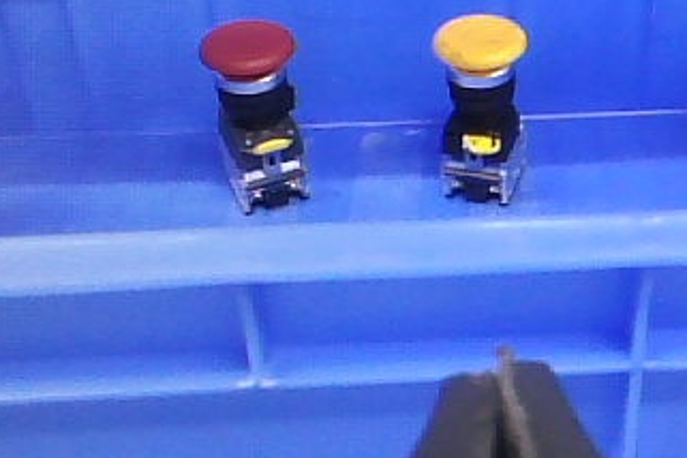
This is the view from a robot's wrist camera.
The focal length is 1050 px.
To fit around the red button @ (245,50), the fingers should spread 38 mm.
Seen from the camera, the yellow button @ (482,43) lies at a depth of 427 mm.
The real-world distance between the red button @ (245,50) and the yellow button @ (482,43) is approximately 96 mm.
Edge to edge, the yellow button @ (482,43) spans 38 mm.
